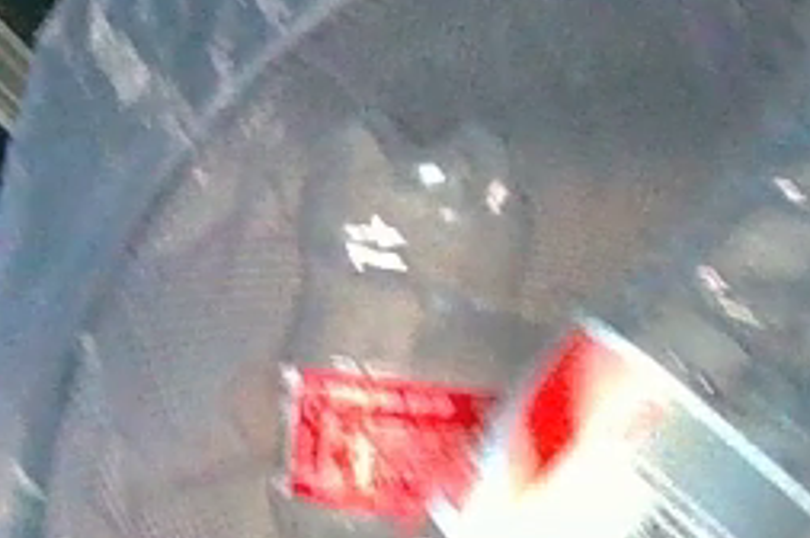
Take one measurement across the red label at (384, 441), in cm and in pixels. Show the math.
True size ≈ 3.3 cm
Edges: (375, 513), (393, 379)
Apparent size = √((393 - 375)² + (513 - 379)²) = 135 px
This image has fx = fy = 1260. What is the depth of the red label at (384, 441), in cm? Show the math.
Distance = focal length × true size / apparent size = 1260 × 3.3 / 135 = 30.8 cm
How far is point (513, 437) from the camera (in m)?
0.23
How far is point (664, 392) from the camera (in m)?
0.22
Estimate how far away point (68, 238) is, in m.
0.30
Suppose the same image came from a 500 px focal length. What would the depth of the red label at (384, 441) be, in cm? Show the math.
Distance = focal length × true size / apparent size = 500 × 3.3 / 135 = 12.2 cm
